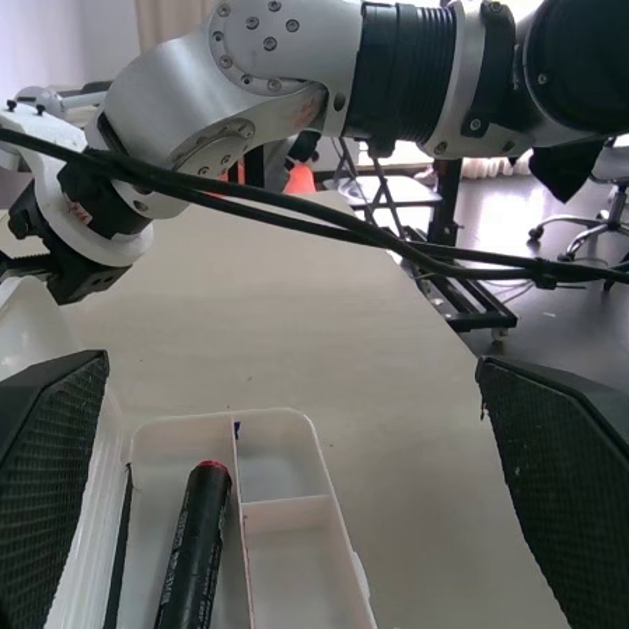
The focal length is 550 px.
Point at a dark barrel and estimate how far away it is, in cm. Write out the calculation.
Position in the image: (185, 575)
Opposite edges: (169, 563), (219, 575)
Size in pixels = √((219 − 169)² + (575 − 563)²) = 51 px
Real size ≈ 1.8 cm
Distance from the camera = focal length × real size / size in pixels = 550 × 1.8 / 51 = 19.4 cm
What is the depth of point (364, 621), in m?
0.180
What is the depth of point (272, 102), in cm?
23.0
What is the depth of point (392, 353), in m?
0.351
